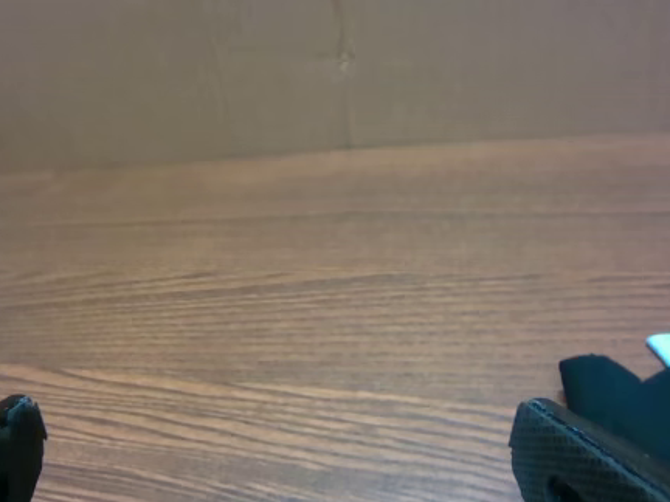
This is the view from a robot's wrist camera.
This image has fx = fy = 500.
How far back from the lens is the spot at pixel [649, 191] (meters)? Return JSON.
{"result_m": 0.469}

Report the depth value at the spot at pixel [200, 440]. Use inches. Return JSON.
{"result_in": 11.6}

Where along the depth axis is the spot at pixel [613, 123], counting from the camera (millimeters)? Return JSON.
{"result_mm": 571}

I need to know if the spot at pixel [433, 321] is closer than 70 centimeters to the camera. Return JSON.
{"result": true}

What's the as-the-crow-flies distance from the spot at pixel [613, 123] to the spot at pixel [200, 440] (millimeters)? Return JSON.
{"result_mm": 530}

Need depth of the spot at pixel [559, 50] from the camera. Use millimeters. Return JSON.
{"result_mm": 536}

